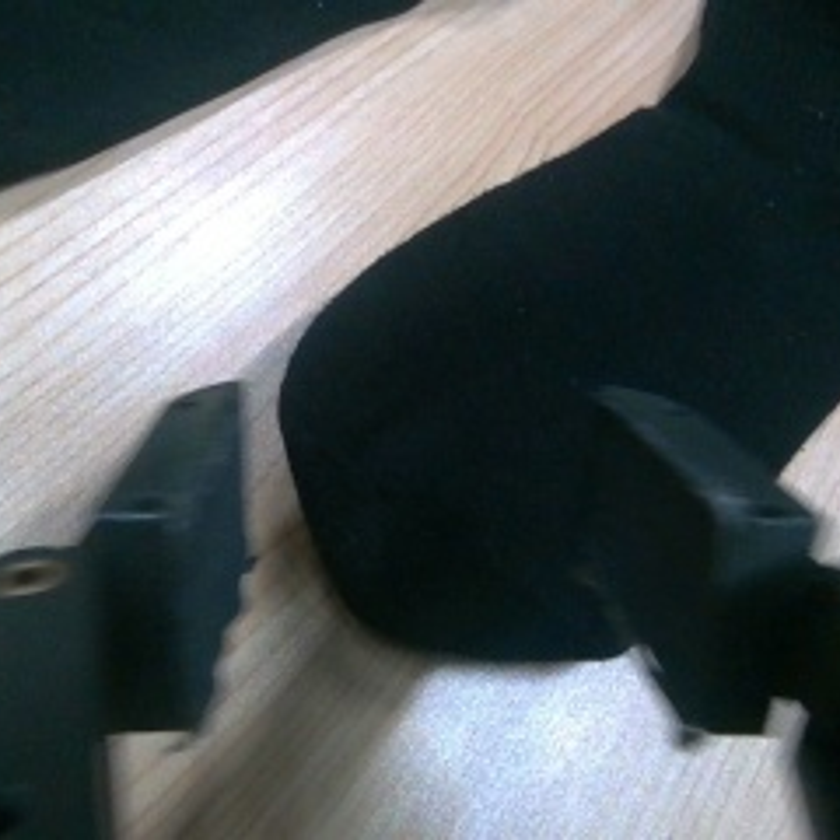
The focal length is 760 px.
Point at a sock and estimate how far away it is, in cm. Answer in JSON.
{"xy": [712, 264], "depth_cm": 16.8}
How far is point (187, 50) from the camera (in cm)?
16.4
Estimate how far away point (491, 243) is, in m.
0.154
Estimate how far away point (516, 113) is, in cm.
18.2
